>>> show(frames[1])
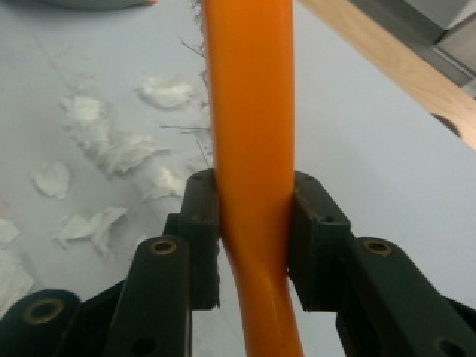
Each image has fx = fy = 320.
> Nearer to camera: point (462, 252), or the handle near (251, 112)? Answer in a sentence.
Between the handle near (251, 112) and point (462, 252), the nearer to the camera turns out to be the handle near (251, 112).
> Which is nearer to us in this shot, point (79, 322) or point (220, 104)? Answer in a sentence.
The nearer to the camera, of point (79, 322) and point (220, 104), is point (79, 322).
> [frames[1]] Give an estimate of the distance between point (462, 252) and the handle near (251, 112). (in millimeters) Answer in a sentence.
The Euclidean distance from point (462, 252) to the handle near (251, 112) measures 279 millimeters.
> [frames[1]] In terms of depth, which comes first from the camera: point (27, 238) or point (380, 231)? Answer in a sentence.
Comparing how far point (27, 238) and point (380, 231) are from the camera, the nearer is point (27, 238).
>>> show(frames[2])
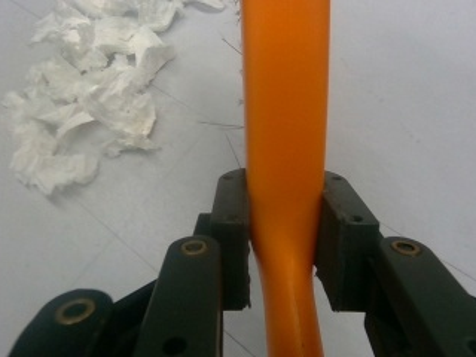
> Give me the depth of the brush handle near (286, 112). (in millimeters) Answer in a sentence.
Relative to the camera, the brush handle near (286, 112) sits at a depth of 84 millimeters.
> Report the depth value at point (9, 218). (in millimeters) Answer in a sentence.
The distance from the camera to point (9, 218) is 208 millimeters.
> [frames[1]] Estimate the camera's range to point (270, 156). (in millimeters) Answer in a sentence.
Along the camera's viewing axis, point (270, 156) is 87 millimeters out.
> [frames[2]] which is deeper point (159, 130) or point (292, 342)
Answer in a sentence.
Seen from the camera, of point (159, 130) and point (292, 342) the further one is point (159, 130).
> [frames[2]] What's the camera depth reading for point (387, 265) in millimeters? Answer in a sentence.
The camera sees point (387, 265) at a depth of 65 millimeters.
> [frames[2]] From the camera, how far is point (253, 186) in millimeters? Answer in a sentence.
The estimated depth of point (253, 186) from the camera is 91 millimeters.
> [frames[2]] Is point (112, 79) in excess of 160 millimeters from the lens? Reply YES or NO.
YES
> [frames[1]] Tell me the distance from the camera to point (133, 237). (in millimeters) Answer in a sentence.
Judging by eye, point (133, 237) is 236 millimeters from the camera.
